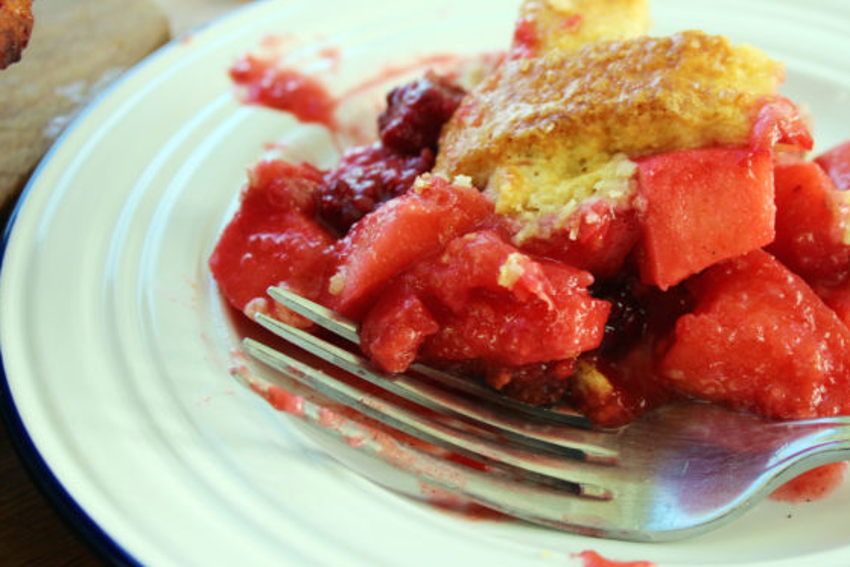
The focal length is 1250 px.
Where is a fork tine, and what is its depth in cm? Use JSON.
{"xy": [444, 470], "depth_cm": 18.6}
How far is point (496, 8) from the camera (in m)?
0.28
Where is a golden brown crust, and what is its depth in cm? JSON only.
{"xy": [610, 104], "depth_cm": 20.1}
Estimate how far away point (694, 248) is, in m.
0.20
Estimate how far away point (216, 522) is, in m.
0.17
